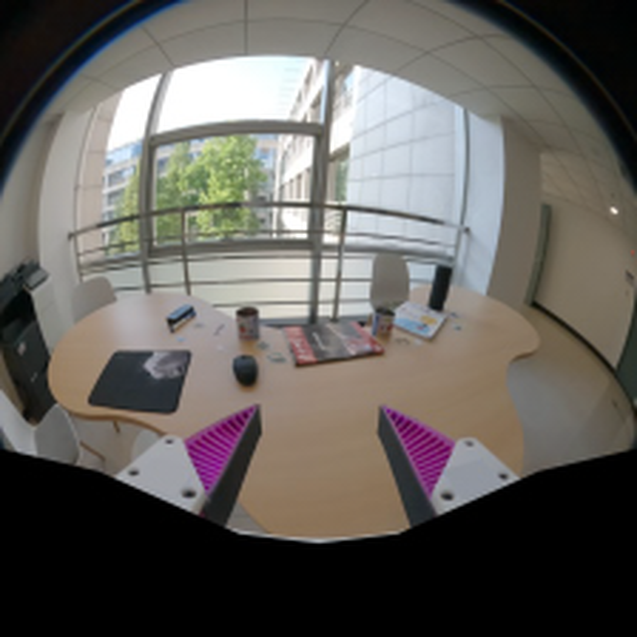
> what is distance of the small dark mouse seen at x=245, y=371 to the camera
571 mm
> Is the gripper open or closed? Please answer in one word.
Open
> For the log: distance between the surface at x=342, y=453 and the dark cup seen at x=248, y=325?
460 mm
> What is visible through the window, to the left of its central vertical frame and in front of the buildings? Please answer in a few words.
A leafy green tree
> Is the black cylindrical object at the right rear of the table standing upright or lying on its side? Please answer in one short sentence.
The black cylindrical object is standing upright.
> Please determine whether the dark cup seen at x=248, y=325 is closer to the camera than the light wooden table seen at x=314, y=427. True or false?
false
